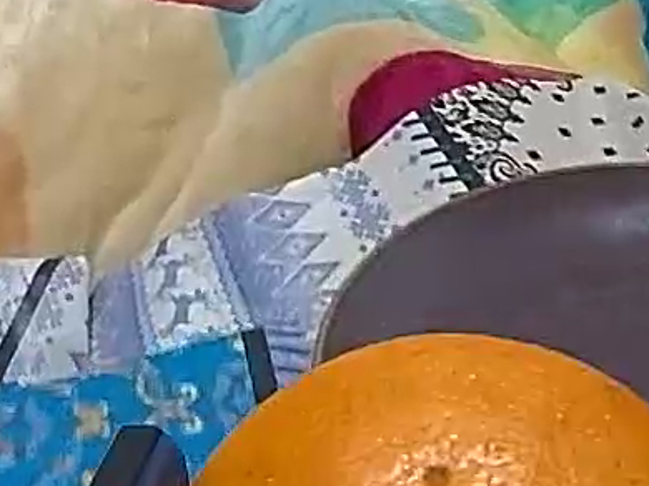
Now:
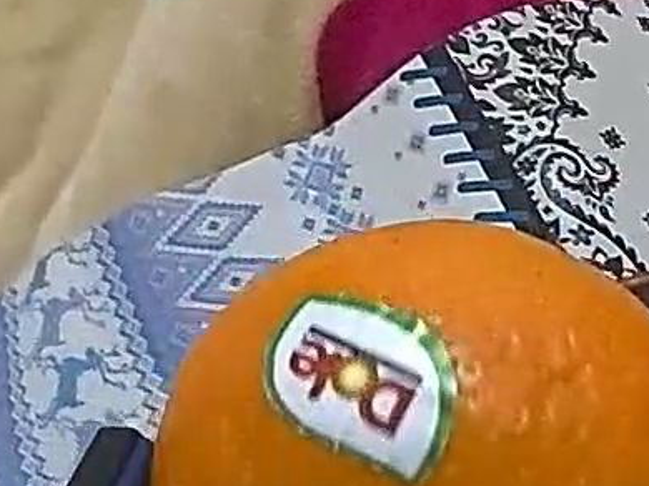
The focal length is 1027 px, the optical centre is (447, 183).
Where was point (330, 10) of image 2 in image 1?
[356, 87]
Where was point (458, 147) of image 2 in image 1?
[439, 159]
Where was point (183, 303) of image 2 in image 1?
[262, 259]
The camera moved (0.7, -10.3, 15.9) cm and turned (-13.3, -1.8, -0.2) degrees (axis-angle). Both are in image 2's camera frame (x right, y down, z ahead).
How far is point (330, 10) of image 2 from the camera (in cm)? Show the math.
Match in image 1: (356, 87)
Lens distortion: small
Corrected for the turn = (356, 87) rotated by (13.3, 1.8, 0.2) degrees = (386, -163)
Disparity in y = -163 - 10 = -173 px
Pixels from centre = -163 - 183 = -346 px
Depth = (focal length * move down - pixels from centre * move ahead) / disparity = (1027 * (-10.3) - (-346) * 15.9) / (-173) = (-10578.1 - (-5501.4)) / (-173) = -5076.7 / (-173) = 29.3 cm
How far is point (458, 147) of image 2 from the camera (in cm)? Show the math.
Match in image 1: (439, 159)
Lens distortion: small
Corrected for the turn = (439, 159) rotated by (13.3, 1.8, 0.2) degrees = (472, -85)
Disparity in y = -85 - 147 = -232 px
Pixels from centre = -85 - 183 = -268 px
Depth = (focal length * move down - pixels from centre * move ahead) / disparity = (1027 * (-10.3) - (-268) * 15.9) / (-232) = (-10578.1 - (-4261.2)) / (-232) = -6316.9 / (-232) = 27.2 cm
